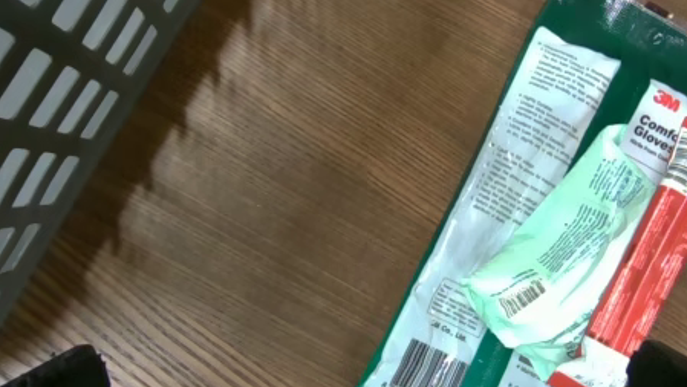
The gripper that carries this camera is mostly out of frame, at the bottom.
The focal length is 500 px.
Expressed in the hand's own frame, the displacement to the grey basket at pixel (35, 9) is 0.114 m left, 0.056 m up and 0.108 m forward.
